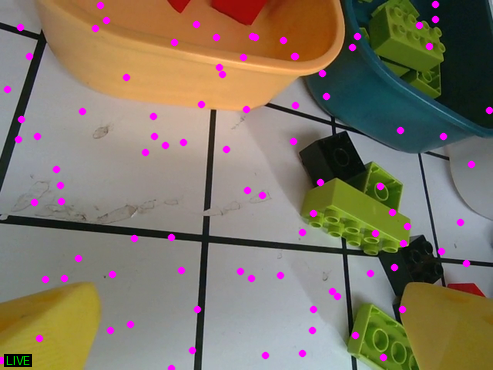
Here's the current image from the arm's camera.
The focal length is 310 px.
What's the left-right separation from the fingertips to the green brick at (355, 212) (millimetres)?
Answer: 64 millimeters right
